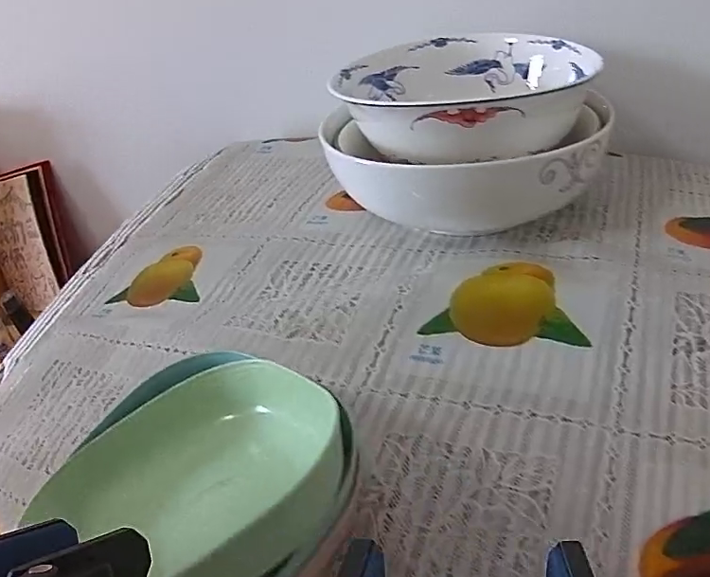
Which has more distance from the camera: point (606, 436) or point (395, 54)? point (395, 54)
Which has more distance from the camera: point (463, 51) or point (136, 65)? point (136, 65)
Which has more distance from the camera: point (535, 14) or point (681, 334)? point (535, 14)
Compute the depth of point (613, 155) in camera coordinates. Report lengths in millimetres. 448 mm
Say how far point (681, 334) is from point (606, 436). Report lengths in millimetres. 80 mm
